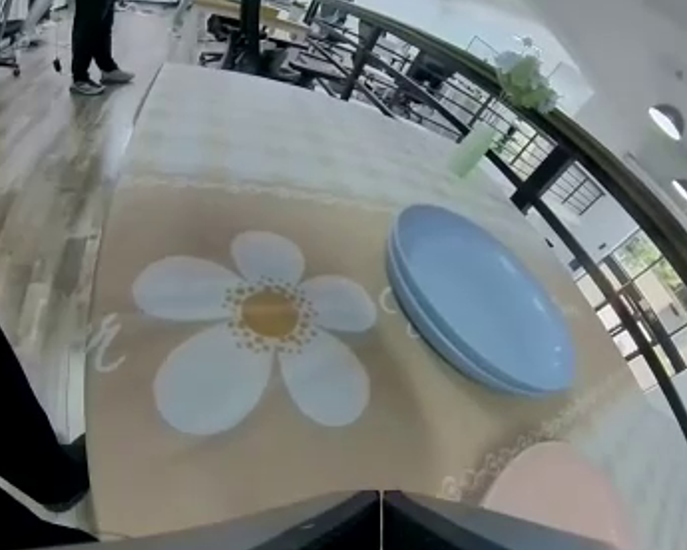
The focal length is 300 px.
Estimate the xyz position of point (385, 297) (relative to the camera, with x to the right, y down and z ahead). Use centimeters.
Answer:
(3.7, 2.0, 27.0)

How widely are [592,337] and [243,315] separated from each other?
58.8 centimetres

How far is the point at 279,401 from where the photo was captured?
171 mm

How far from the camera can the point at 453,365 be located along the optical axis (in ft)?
0.800

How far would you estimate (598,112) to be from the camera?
3.752 m

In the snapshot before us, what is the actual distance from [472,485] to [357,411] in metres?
0.105

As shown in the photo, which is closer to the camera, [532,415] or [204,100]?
[532,415]

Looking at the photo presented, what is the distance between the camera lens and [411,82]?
4.313 feet

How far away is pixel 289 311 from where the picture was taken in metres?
0.219

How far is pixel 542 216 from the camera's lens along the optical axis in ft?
2.546

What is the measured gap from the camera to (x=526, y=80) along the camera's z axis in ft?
1.686

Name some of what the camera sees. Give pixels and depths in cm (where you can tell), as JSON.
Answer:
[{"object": "blue plate", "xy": [484, 307], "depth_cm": 32.1}, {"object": "pink plate", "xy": [558, 485]}]

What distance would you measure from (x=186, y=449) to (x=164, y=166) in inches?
10.33

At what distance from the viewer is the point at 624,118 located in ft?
11.829

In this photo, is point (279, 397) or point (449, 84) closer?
point (279, 397)

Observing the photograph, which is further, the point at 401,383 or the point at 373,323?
the point at 373,323

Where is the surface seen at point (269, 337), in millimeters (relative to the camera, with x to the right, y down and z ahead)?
(-50, 41, 198)

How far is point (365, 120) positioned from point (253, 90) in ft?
0.770
